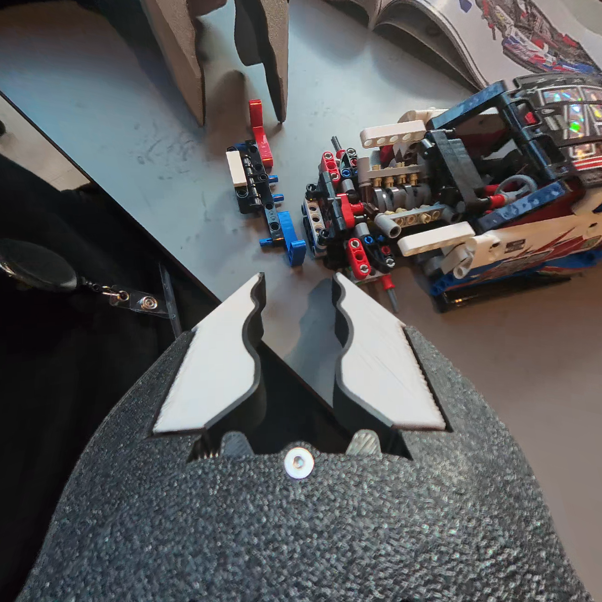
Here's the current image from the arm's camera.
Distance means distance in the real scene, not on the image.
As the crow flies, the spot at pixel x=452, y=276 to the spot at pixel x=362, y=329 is 0.089m.
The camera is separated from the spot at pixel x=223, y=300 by 0.156m.
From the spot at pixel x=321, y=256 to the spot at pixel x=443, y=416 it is 0.118m.
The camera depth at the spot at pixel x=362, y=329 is 0.094m.
